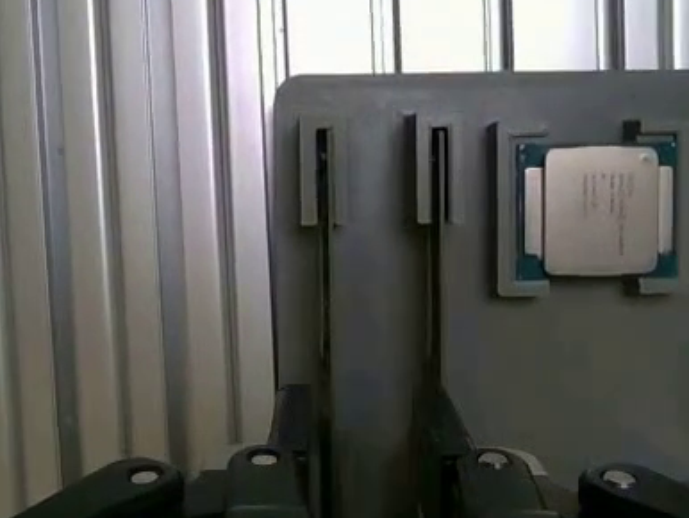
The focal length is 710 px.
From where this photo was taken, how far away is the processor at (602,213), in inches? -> 9.1 in.
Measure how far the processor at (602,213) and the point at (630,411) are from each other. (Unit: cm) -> 7.4 cm.
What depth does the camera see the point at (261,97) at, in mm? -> 244 mm.
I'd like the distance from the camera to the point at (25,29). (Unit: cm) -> 23.7 cm.
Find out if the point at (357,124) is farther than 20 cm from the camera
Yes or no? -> Yes.
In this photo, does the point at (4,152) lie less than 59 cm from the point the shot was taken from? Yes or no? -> Yes.
